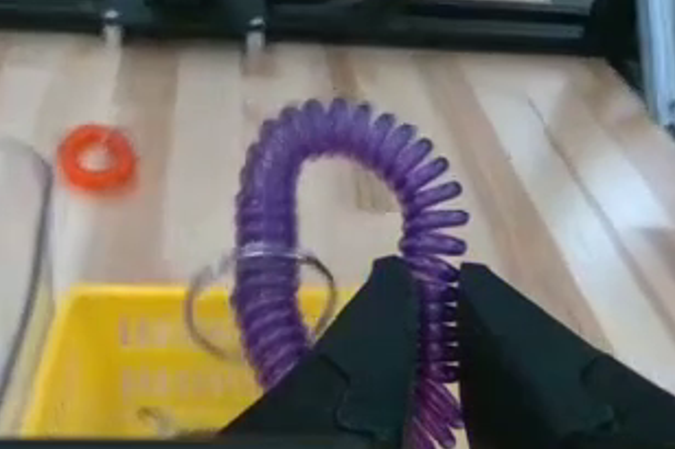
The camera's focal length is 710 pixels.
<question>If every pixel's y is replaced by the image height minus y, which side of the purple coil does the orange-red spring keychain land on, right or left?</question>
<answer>left</answer>
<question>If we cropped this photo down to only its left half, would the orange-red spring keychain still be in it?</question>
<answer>yes</answer>
